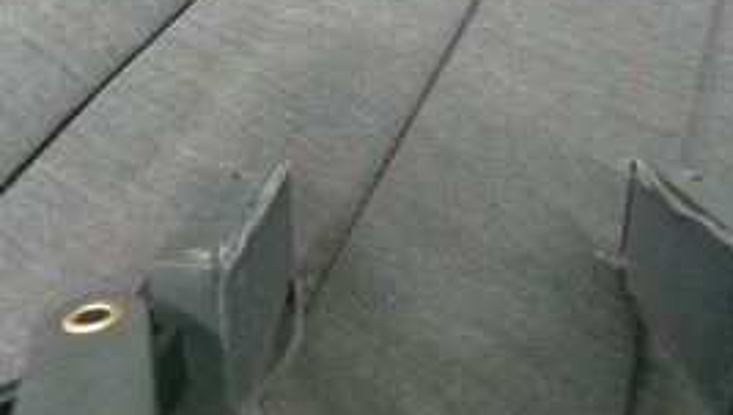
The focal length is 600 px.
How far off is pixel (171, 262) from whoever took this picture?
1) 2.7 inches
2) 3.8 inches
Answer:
1
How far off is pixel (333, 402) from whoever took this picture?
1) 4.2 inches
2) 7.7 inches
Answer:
1
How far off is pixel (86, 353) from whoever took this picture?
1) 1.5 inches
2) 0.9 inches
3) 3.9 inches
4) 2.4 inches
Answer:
4
